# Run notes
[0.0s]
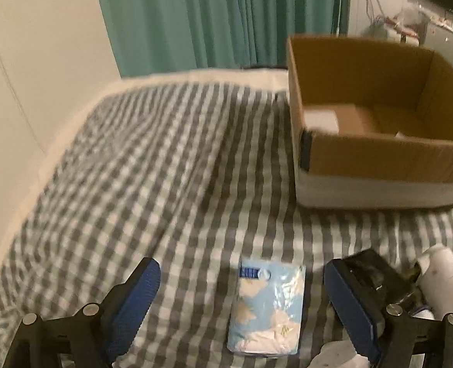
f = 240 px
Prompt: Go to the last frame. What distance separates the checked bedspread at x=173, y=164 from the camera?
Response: 26.5 centimeters

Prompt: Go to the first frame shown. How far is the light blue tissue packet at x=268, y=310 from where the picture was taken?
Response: 15.2 centimeters

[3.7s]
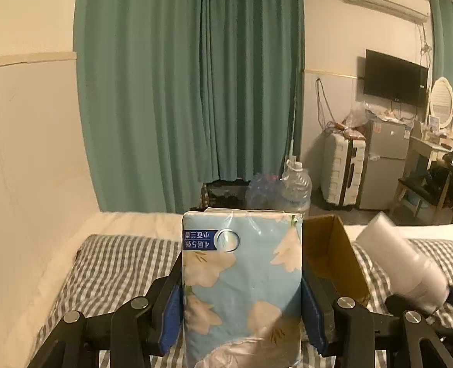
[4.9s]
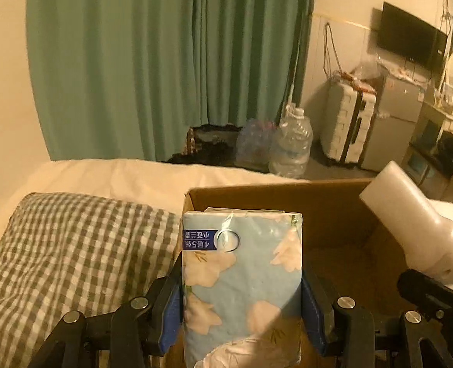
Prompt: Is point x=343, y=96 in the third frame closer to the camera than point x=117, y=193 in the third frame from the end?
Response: no

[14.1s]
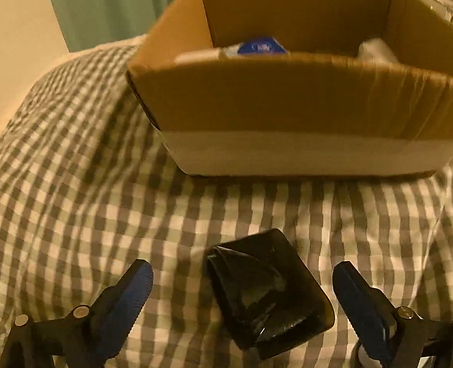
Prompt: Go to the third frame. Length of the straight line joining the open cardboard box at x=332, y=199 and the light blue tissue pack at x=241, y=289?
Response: 16.4 centimeters

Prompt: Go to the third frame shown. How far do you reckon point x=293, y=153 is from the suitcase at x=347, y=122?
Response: 49.5 centimeters

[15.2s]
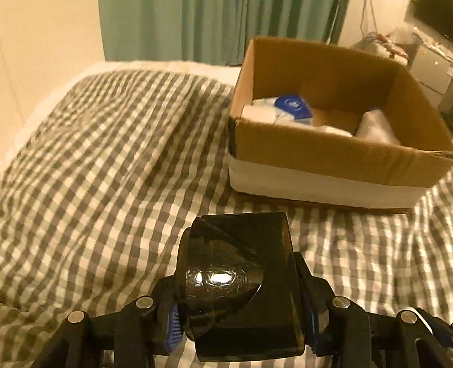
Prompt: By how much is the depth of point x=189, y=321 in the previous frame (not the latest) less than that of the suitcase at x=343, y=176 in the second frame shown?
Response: 163.2 centimeters

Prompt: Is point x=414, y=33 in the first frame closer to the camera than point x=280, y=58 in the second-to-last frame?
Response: no

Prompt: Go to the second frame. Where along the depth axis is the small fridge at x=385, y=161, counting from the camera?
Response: 166.9 centimeters

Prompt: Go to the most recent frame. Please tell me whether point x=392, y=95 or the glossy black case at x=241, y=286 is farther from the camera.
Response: point x=392, y=95

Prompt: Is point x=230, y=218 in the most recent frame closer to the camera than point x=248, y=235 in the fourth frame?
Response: yes

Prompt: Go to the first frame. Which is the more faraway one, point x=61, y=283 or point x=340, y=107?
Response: point x=340, y=107

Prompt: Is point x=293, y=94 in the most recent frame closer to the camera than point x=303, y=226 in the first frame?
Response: no

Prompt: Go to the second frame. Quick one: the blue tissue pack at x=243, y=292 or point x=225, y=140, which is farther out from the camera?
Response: point x=225, y=140

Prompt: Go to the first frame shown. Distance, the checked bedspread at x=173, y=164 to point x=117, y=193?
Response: 7.3 centimeters

